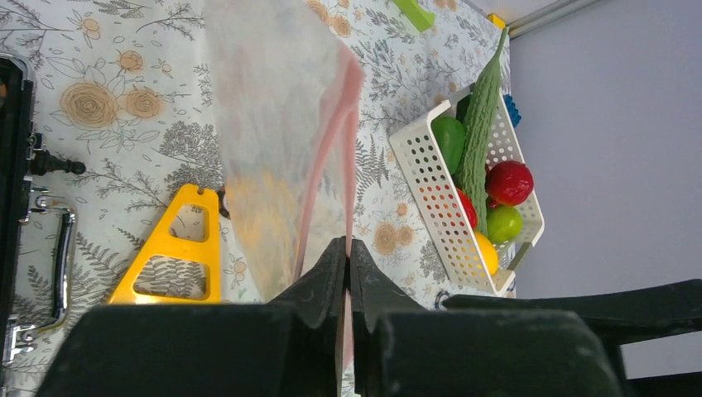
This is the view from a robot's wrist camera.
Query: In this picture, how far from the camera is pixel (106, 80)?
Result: 312 millimeters.
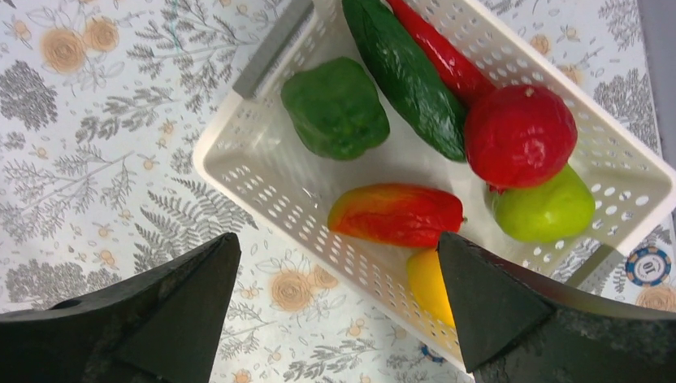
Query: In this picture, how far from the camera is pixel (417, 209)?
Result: 287 millimeters.
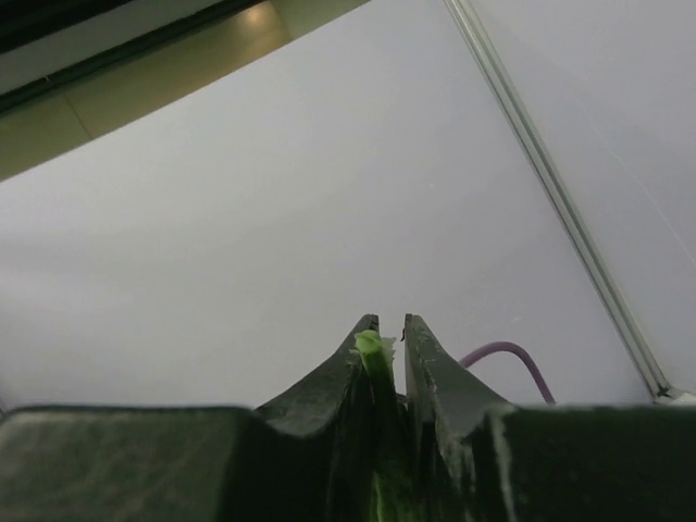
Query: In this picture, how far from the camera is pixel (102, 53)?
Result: 2214 millimeters.
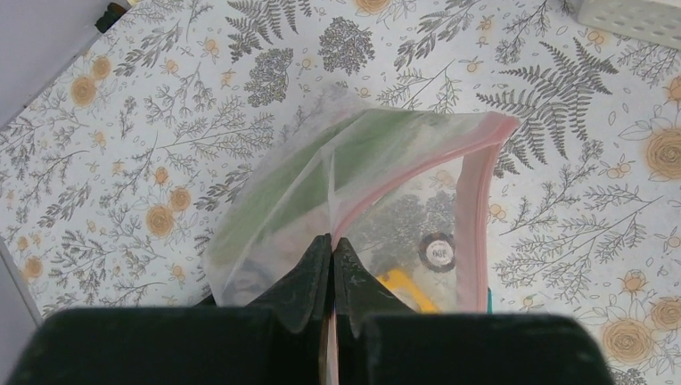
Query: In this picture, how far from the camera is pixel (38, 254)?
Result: 523 millimeters.
